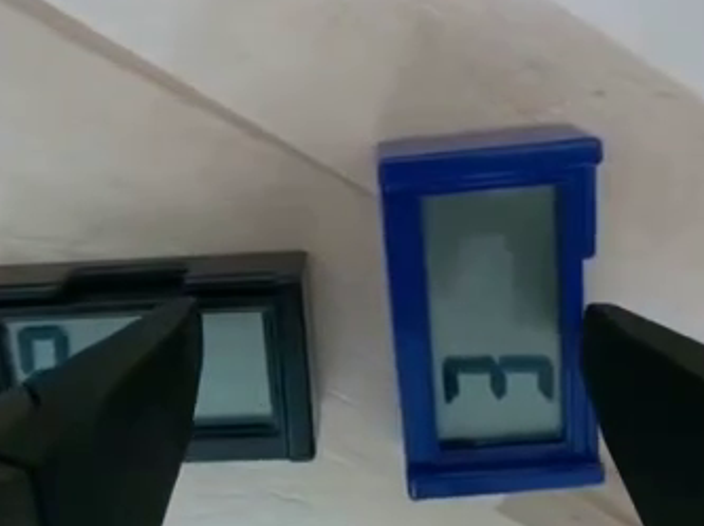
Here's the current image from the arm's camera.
[request] A hand sweeping in sideways from the right side of the frame would come level with which one first, the blue display clip @ (493, 315) or the black display clip @ (235, 368)?
[reply] The blue display clip.
[request] Is the horizontal gap from the blue display clip @ (493, 315) to the right edge bigger than half the image width?
[reply] No.
